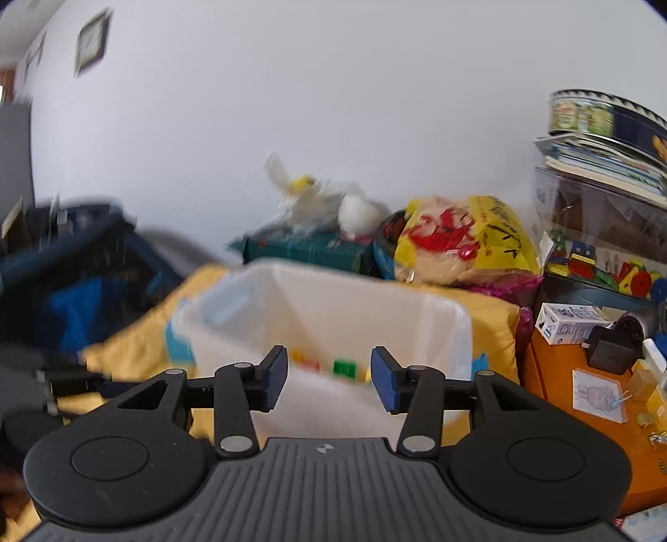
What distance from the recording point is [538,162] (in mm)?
542

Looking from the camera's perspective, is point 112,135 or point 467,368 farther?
point 112,135

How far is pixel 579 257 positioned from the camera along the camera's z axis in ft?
1.27

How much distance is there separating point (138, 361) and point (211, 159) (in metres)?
0.66

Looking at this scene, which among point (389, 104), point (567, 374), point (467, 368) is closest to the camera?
point (467, 368)

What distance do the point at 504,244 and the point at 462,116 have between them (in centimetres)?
31.9

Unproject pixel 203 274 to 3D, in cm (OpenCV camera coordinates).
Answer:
(-25.9, -1.1, 59.9)

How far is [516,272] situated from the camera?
427mm

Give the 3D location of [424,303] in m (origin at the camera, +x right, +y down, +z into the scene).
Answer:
(0.106, 0.026, 0.339)

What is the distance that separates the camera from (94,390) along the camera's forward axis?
0.17 m

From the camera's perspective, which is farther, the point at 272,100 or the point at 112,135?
the point at 112,135

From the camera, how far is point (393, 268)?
55.6cm

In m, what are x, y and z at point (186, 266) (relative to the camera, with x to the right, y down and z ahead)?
(-0.522, -0.050, 1.045)

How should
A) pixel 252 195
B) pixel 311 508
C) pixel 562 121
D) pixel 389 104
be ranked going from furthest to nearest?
pixel 252 195 > pixel 389 104 > pixel 562 121 > pixel 311 508

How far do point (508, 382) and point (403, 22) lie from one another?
0.75 m

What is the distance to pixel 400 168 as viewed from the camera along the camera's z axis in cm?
66.9

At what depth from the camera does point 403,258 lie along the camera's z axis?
0.50m

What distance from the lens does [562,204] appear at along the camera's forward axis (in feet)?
1.18

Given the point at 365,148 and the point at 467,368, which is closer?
the point at 467,368

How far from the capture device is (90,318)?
552 mm

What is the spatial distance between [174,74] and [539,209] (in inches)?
41.28

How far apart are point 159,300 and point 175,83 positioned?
693 mm

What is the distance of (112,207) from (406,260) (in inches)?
32.86
